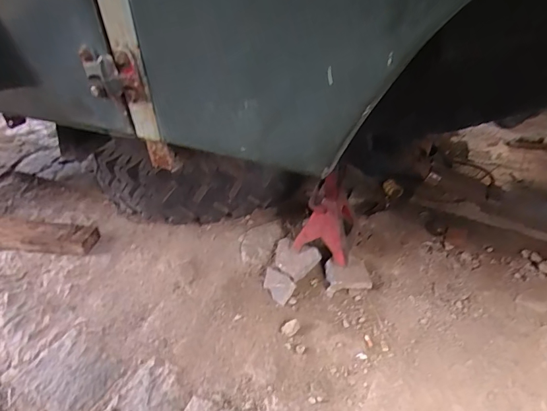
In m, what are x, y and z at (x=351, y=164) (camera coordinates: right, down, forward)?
(0.250, -0.130, 1.319)

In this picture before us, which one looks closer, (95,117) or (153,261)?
(95,117)

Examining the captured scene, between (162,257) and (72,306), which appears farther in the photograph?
(162,257)

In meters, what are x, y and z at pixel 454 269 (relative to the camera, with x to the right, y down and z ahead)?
(0.473, 0.168, 1.075)

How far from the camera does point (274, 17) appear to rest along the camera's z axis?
425 millimetres

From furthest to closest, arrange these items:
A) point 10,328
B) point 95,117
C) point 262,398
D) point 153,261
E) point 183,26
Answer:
point 153,261
point 10,328
point 262,398
point 95,117
point 183,26

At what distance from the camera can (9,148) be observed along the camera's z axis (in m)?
1.73

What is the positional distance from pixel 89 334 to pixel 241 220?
0.53 meters

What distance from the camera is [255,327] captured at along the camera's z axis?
1000mm

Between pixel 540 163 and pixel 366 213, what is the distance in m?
0.71

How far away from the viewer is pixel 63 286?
1.14m

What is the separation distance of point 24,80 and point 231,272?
2.328 ft

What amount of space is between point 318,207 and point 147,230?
594mm

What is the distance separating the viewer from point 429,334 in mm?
950

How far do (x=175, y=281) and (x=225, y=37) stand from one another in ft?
2.83

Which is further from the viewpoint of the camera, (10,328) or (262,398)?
(10,328)

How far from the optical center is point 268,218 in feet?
4.40

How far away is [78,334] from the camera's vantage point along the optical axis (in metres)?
1.00

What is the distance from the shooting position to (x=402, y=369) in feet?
2.92

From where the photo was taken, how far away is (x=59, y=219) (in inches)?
54.01

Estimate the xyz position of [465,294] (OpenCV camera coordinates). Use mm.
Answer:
(474, 219, 1015)

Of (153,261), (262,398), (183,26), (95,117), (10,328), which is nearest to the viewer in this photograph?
(183,26)

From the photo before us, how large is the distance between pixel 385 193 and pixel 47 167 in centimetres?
127.6
